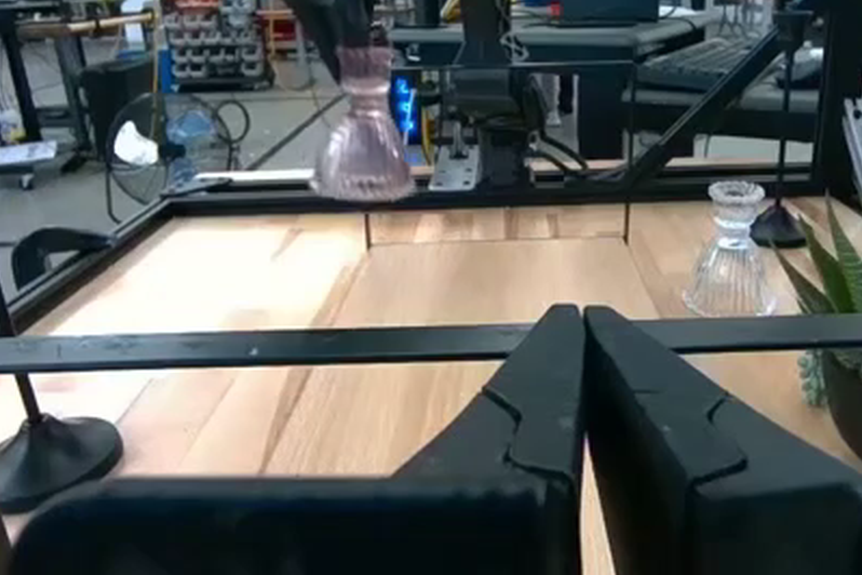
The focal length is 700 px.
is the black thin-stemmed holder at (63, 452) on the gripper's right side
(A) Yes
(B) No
B
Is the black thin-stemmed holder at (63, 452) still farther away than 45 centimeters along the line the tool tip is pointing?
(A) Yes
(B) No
B
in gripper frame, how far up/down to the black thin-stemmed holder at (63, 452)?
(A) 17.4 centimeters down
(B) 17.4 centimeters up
A
